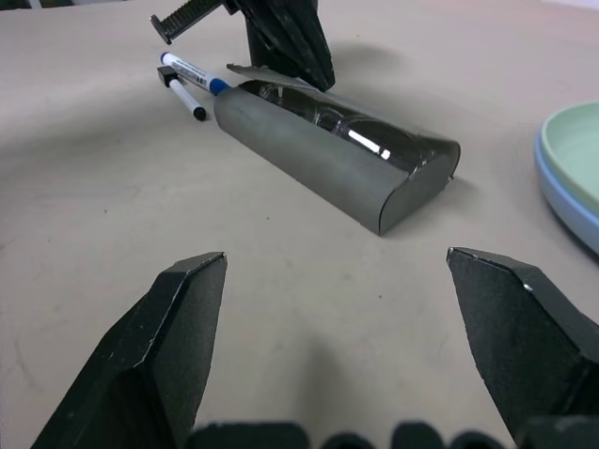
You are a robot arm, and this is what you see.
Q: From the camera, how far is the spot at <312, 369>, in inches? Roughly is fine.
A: 5 in
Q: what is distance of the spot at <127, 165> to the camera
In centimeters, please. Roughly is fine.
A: 21 cm
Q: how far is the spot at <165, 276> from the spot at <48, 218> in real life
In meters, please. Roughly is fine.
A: 0.14 m
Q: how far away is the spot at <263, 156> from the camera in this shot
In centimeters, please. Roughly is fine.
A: 22 cm
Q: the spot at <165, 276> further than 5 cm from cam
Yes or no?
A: Yes
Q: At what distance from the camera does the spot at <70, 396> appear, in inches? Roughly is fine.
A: 2 in
